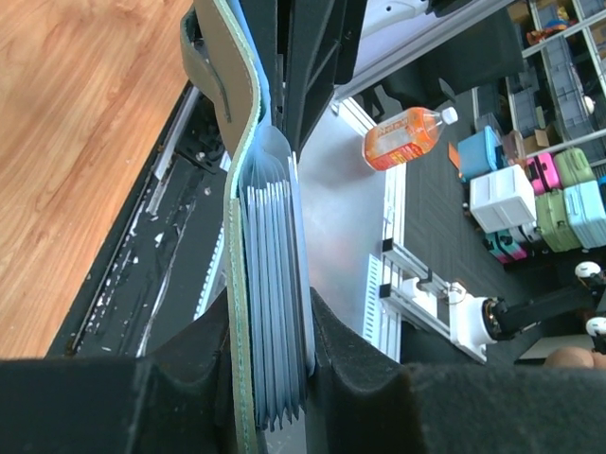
The point at (481, 165) is at a depth of 4.096 m.
Checking the point at (508, 113) against the point at (384, 44), the one with less depth is the point at (384, 44).
Along the camera's viewing axis, the point at (481, 197) is 3.903 m out.
Comparing the point at (280, 361) and the point at (239, 63), the smaller distance from the camera belongs to the point at (280, 361).
The camera sees the point at (167, 269) at a depth of 0.494 m.
The distance from the point at (481, 165) to the point at (167, 269) is 4.126 m.
